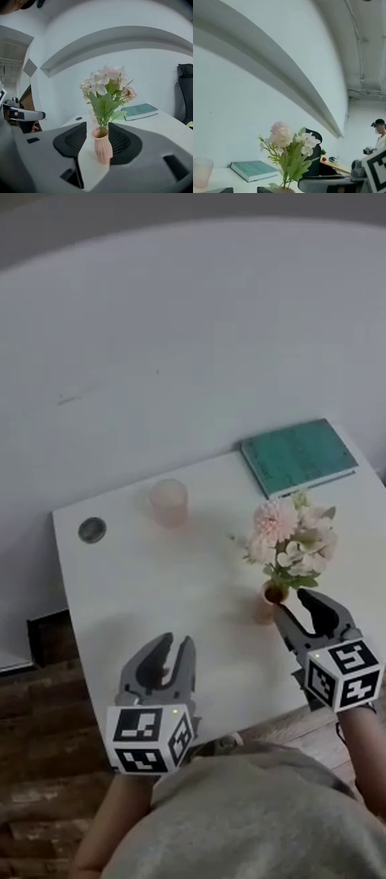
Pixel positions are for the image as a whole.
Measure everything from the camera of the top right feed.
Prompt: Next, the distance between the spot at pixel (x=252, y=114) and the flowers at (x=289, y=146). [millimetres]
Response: 454 millimetres

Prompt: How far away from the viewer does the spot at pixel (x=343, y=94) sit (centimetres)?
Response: About 314.2 centimetres.

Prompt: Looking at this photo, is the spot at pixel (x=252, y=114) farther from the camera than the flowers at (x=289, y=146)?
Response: yep

